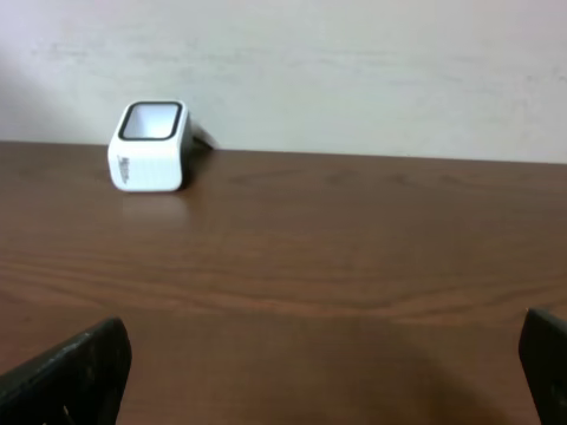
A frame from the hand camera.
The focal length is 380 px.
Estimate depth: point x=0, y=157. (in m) It's 0.605m away.
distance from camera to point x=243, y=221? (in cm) Approximately 44.0cm.
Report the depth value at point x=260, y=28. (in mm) Looks like 514mm.
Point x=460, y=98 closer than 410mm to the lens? no
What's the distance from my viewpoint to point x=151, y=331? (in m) Roughly 0.310m.
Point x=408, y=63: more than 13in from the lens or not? yes
